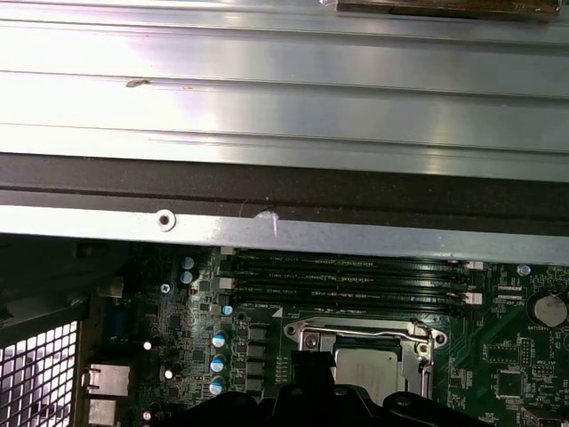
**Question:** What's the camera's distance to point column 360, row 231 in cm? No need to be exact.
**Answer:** 8 cm

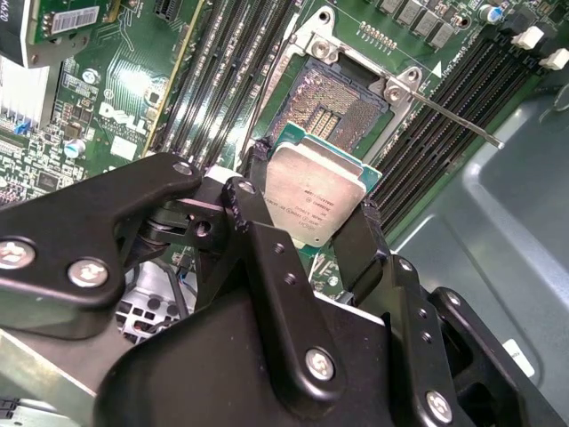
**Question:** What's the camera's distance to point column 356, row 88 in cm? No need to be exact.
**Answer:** 19 cm

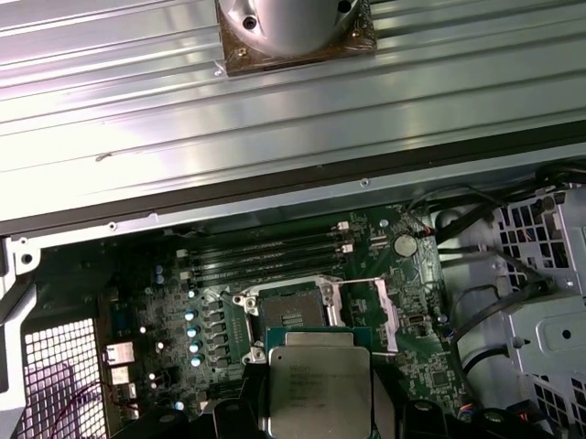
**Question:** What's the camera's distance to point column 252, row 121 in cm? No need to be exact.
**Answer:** 38 cm

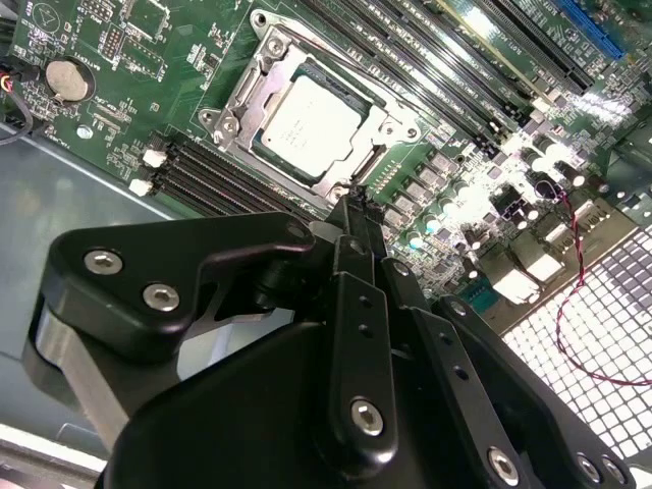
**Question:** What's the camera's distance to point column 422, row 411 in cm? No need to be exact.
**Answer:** 8 cm

